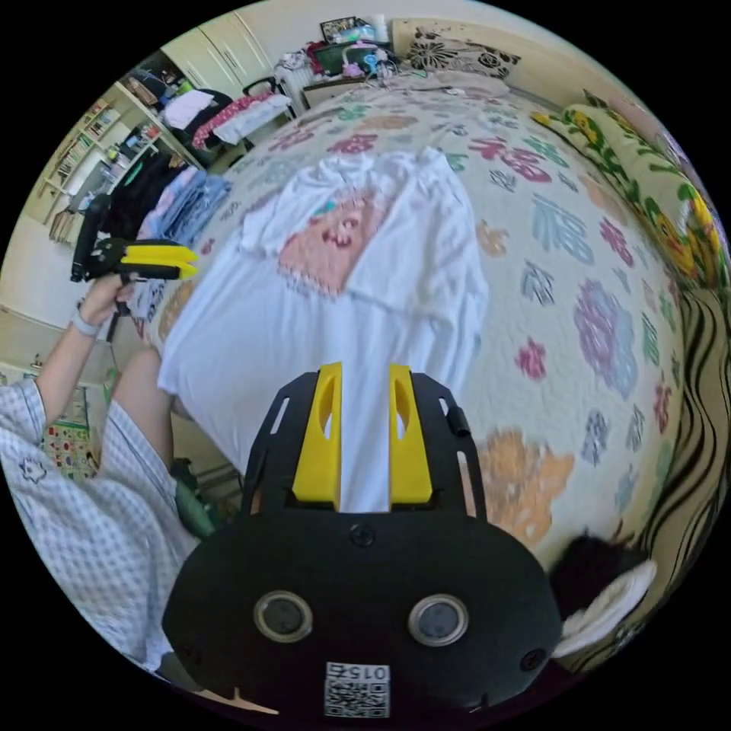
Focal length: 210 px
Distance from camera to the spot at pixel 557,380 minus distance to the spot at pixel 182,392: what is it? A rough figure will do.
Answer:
Approx. -10 centimeters
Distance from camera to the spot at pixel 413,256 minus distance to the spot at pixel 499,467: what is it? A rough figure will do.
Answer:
Approx. 5 centimeters
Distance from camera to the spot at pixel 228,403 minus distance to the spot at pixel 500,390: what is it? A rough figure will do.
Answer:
Approx. 6 centimeters
